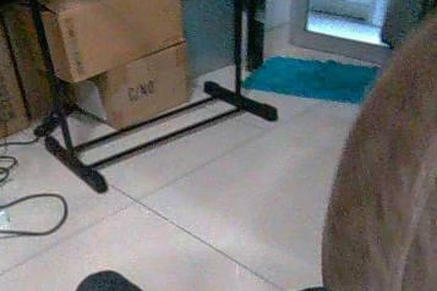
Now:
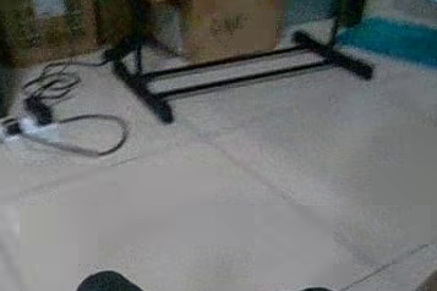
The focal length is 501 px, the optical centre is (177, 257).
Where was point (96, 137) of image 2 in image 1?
[40, 217]
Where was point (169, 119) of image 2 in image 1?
[104, 188]
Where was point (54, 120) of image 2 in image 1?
[0, 206]
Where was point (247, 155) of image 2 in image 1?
[176, 212]
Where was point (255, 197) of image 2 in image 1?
[187, 251]
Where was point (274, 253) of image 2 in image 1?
out of view
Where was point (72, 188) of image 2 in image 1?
[25, 270]
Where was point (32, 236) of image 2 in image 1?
out of view
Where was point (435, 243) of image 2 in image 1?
hidden
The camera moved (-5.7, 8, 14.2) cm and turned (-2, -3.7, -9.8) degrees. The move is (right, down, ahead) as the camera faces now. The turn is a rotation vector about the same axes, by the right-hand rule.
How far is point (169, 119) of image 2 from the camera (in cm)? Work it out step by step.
Match in image 1: (104, 188)
Lens distortion: small
Without the rotation = (104, 188) rotated by (2, 3.7, 9.8) degrees = (151, 162)
Shift in y = 162 − 119 = 43 px
Pixels from centre = 162 − 257 = -95 px
Depth = (focal length × move down − pixels from centre × move ahead) / shift = (501 × 8 − (-95) × 14.2) / 43 = (4008 − (-1349)) / 43 = 5357 / 43 = 124.6 cm
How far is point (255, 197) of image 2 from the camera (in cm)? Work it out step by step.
Match in image 1: (187, 251)
Lens distortion: small
Without the rotation = (187, 251) rotated by (2, 3.7, 9.8) degrees = (222, 238)
Shift in y = 238 − 197 = 41 px
Pixels from centre = 238 − 257 = -19 px
Depth = (focal length × move down − pixels from centre × move ahead) / shift = (501 × 8 − (-19) × 14.2) / 41 = (4008 − (-269.8)) / 41 = 4277.8 / 41 = 104.3 cm
